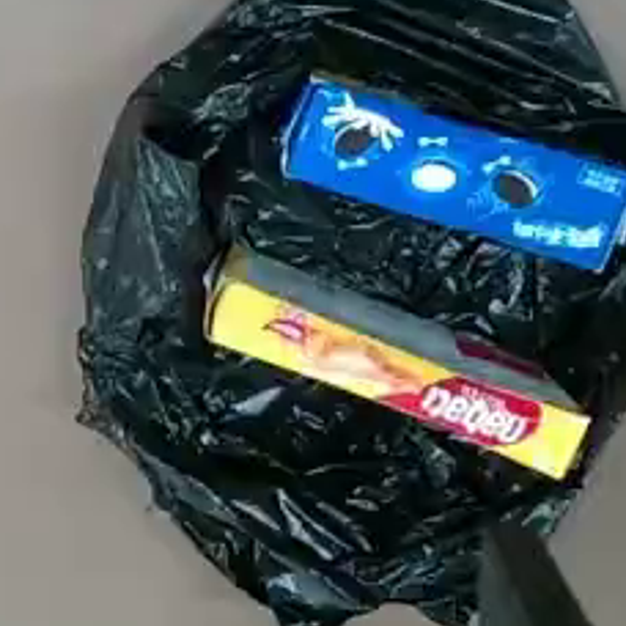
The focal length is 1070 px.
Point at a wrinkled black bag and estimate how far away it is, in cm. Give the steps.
Position in the image: (330, 503)
Endpoints: (153, 495), (605, 70)
Size in pixels = √((605 − 153)² + (495 − 70)²) = 620 px
Real size ≈ 33.4 cm
Depth = focal length × real size ÷ size in pixels = 1070 × 33.4 ÷ 620 = 57.6 cm
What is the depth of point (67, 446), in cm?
64.3
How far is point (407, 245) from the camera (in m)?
0.61
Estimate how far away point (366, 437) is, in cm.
63.1
